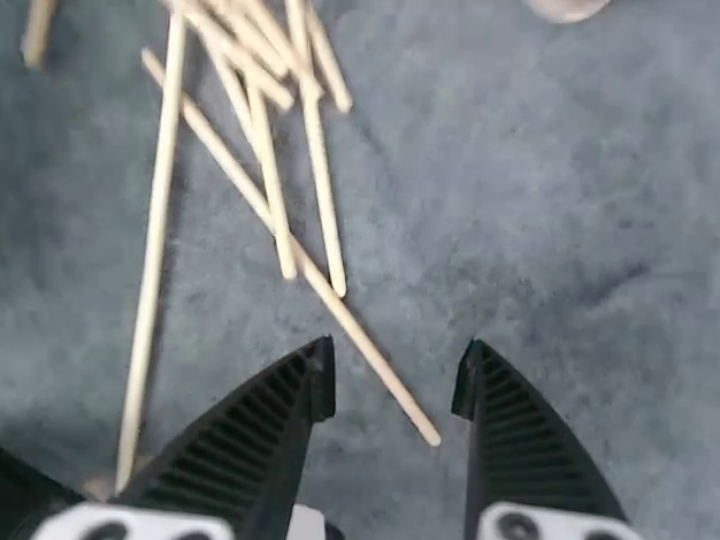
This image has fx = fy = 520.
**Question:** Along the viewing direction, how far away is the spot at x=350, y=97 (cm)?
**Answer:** 21.0 cm.

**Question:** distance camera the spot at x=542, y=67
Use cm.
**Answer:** 21.4 cm.

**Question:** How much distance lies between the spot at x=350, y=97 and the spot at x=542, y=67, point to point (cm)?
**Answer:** 8.1 cm.

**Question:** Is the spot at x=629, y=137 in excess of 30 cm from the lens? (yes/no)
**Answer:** No.

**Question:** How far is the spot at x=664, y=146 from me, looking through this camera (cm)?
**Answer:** 22.1 cm.

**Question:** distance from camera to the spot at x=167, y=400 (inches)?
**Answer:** 8.5 in.

